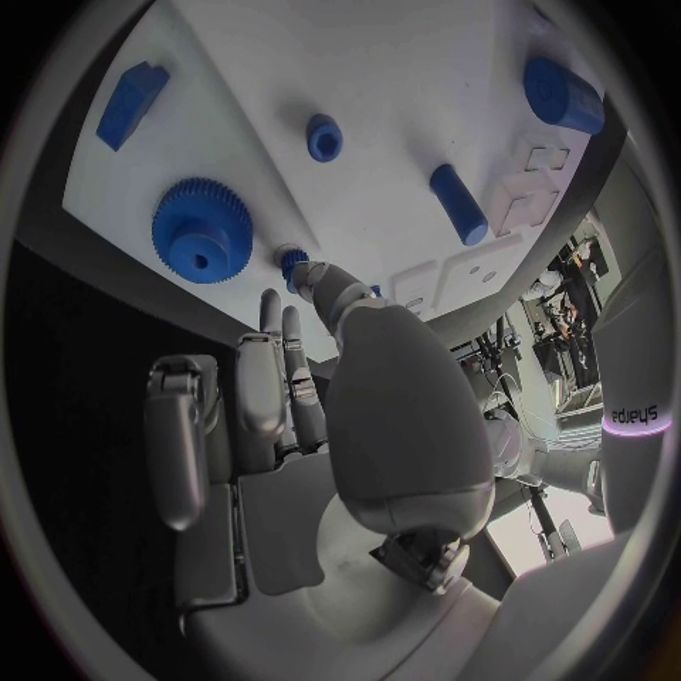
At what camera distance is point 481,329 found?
55.3 cm

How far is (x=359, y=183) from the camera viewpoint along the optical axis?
8.4 centimetres

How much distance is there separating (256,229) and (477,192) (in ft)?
0.52

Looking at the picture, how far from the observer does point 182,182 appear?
0.07 meters

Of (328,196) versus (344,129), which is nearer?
(344,129)

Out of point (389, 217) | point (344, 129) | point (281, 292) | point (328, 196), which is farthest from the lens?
point (281, 292)

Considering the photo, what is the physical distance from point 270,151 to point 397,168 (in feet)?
0.20

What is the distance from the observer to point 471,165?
0.08 metres

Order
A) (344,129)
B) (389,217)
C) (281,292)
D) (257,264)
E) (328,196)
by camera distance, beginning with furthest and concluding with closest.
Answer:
(281,292), (257,264), (389,217), (328,196), (344,129)

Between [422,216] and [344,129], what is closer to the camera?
[344,129]

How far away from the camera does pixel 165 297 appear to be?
122mm

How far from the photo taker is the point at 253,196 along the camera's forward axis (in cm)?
8.9

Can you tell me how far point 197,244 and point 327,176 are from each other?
0.231 ft

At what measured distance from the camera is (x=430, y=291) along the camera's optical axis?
22.1 cm

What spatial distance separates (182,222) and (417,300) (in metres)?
0.24

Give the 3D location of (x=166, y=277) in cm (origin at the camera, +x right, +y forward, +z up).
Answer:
(-12.5, 10.8, 3.7)

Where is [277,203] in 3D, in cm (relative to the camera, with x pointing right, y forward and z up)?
(-3.3, 9.7, 6.3)

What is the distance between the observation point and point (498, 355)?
2.234ft

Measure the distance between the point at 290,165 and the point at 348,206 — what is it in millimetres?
38

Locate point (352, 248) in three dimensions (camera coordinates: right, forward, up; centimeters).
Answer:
(1.3, 12.8, 5.1)

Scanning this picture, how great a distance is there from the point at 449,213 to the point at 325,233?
7.1 cm

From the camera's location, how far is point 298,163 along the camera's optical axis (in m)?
0.07

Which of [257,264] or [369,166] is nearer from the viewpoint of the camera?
[369,166]
